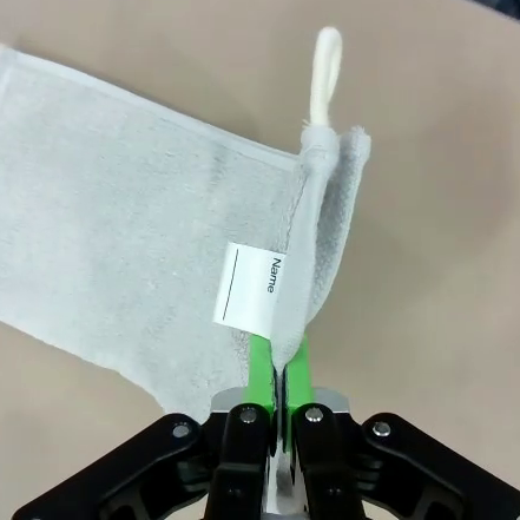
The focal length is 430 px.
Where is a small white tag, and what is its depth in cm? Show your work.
Pixel: (245, 291)
Endpoints: (240, 330), (257, 248)
Apparent size = sqrt((257 - 240)^2 + (330 - 248)^2) = 84 px
Physical size: about 2.8 cm
Distance from the camera = focal length * physical size / apparent size = 430 * 2.8 / 84 = 14.3 cm
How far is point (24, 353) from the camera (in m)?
0.277
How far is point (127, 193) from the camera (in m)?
0.263
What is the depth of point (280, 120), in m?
0.266
